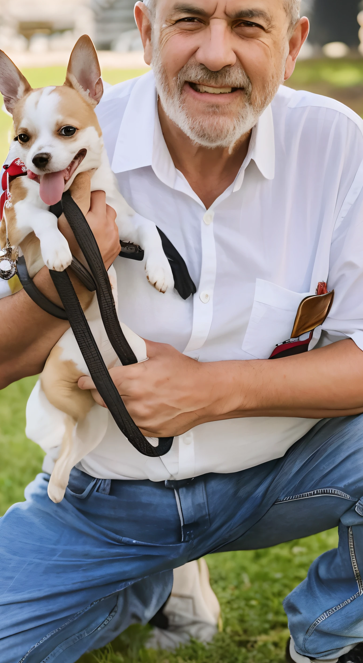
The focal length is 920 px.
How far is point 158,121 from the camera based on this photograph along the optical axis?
222cm

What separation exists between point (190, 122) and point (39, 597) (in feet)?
3.88

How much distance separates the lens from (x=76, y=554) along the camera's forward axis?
7.46 feet

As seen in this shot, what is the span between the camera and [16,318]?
2.06 meters

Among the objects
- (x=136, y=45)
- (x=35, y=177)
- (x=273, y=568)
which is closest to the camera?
(x=35, y=177)

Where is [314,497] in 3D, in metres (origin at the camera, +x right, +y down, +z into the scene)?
(0.33, 0.41, 2.25)

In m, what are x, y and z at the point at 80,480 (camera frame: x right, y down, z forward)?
(-0.25, 0.38, 2.32)

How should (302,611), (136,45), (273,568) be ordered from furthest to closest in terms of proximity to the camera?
(136,45), (273,568), (302,611)

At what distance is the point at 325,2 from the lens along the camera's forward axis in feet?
36.6

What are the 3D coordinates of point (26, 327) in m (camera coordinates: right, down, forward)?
(-0.35, -0.01, 2.07)

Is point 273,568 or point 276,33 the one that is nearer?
point 276,33

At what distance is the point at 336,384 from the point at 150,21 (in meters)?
0.96

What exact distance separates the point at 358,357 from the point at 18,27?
9.94m

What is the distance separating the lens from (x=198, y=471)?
222 centimetres

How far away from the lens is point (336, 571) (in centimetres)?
228

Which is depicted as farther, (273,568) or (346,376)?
(273,568)

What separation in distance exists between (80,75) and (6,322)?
0.58m

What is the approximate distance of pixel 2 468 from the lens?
364cm

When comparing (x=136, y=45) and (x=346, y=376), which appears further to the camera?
(x=136, y=45)

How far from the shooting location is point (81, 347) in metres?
1.94

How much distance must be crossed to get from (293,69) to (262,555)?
177 centimetres

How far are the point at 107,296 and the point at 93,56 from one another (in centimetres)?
54

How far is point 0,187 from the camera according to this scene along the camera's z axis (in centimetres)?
214
